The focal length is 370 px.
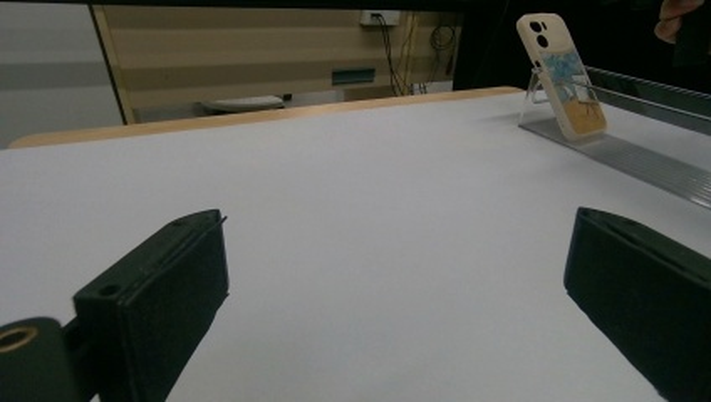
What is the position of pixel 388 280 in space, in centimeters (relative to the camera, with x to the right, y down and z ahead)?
(1.9, 4.9, 22.4)

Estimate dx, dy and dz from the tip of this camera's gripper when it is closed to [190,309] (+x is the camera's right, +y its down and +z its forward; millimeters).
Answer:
(-43, 14, -40)

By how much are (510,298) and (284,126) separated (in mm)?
312

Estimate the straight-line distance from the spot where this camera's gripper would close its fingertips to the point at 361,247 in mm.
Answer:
138

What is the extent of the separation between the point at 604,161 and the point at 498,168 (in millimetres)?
127

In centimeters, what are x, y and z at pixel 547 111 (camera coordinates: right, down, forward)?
(24.7, -11.6, 46.8)

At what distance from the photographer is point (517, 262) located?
0.245m

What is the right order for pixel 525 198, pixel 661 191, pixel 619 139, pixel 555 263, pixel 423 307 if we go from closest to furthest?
pixel 423 307
pixel 555 263
pixel 525 198
pixel 661 191
pixel 619 139

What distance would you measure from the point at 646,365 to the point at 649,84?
0.456m

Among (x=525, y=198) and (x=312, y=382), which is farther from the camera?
(x=525, y=198)

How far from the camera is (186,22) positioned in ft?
4.032

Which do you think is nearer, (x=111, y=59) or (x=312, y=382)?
(x=312, y=382)

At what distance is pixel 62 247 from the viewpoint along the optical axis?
0.231 metres

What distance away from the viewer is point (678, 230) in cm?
29.0

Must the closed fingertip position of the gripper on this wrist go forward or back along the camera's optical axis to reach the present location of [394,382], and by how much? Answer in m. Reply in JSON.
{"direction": "forward", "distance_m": 0.054}

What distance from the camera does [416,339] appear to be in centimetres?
18.9

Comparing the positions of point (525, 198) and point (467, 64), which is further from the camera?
point (467, 64)

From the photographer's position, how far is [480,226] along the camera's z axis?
27.8 centimetres

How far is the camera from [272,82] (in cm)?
147.9

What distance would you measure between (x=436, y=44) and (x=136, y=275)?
1882 mm

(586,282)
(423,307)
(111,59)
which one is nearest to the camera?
(586,282)

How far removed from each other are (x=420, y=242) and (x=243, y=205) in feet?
0.452

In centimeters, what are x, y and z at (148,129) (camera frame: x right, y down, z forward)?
(-25.6, -8.8, 44.5)

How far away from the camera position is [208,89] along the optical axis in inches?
54.39

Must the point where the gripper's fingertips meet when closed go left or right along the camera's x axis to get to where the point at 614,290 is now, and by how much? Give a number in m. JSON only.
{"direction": "right", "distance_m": 0.049}

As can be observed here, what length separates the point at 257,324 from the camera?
19.2 centimetres

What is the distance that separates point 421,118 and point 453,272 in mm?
295
